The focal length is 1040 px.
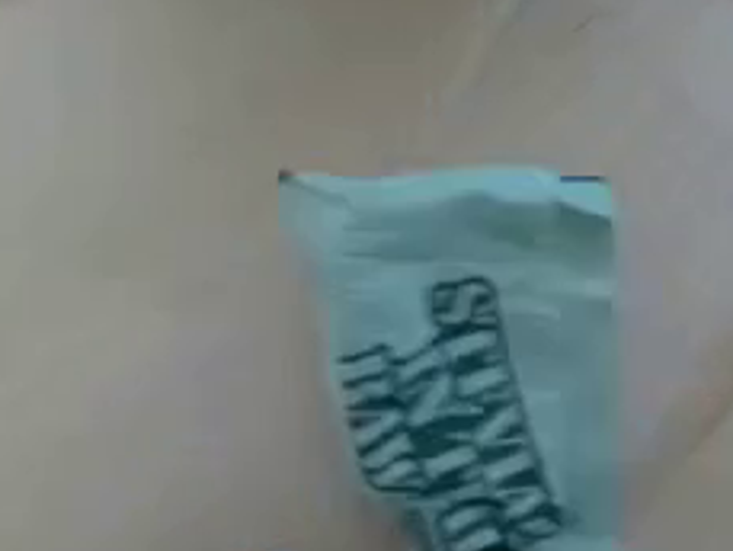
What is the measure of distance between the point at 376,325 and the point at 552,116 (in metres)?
0.033

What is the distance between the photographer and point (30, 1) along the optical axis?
119mm

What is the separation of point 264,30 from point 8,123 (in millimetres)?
30

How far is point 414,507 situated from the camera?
98 millimetres

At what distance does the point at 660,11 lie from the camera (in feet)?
0.402

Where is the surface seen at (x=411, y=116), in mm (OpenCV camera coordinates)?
(5, -17, 117)

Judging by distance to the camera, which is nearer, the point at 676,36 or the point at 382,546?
the point at 382,546

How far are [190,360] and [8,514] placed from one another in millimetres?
24

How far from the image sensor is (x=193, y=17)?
11.9 cm

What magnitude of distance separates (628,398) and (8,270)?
6.6cm

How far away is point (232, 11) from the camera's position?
11.9 centimetres

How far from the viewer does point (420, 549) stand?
9.8 cm

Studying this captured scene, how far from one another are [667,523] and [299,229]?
47 mm

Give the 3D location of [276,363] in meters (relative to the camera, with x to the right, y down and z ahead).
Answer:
(-0.009, 0.009, 0.105)

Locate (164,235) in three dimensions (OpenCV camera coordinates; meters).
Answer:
(-0.022, -0.004, 0.111)

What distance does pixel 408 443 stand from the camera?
0.325 feet

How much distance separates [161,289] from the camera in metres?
0.109

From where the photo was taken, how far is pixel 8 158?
11.3 cm

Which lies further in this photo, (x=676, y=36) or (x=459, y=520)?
(x=676, y=36)

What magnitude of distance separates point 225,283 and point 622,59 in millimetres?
50
